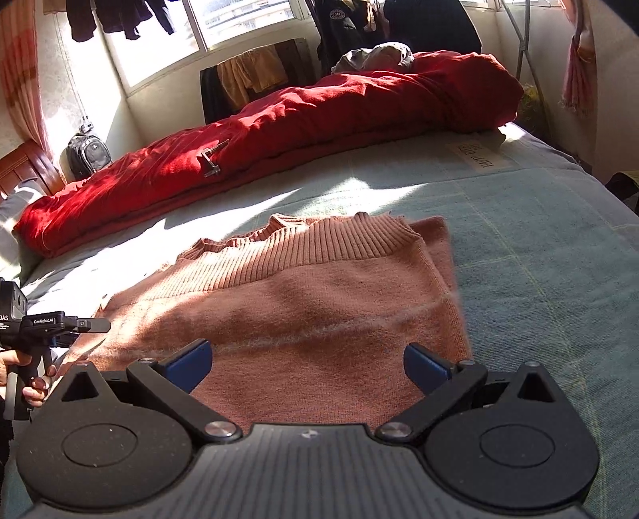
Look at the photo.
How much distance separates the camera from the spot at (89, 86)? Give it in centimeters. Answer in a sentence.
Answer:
The range from the camera to the spot at (89, 86) is 141 centimeters.
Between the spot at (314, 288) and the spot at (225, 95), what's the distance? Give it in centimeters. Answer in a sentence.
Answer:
The real-world distance between the spot at (314, 288) and the spot at (225, 95) is approximately 161 centimeters.
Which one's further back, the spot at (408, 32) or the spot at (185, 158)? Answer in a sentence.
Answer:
Between the spot at (185, 158) and the spot at (408, 32), the one that lies farther from the camera is the spot at (408, 32).
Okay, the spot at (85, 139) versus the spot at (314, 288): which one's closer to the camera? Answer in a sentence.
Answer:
For the spot at (85, 139) versus the spot at (314, 288), closer to the camera is the spot at (314, 288).
